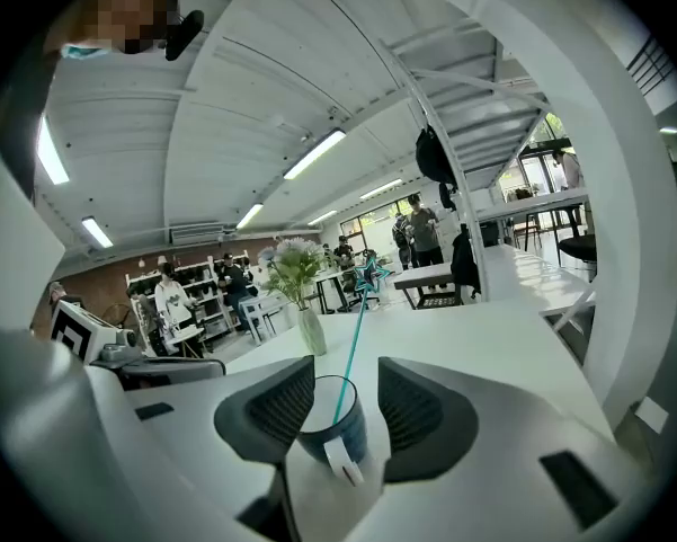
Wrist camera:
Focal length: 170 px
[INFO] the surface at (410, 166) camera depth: 3.98m
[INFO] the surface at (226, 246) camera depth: 4.49m
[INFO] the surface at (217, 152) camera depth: 1.97m
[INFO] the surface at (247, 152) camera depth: 2.25m
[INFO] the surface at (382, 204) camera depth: 4.85m
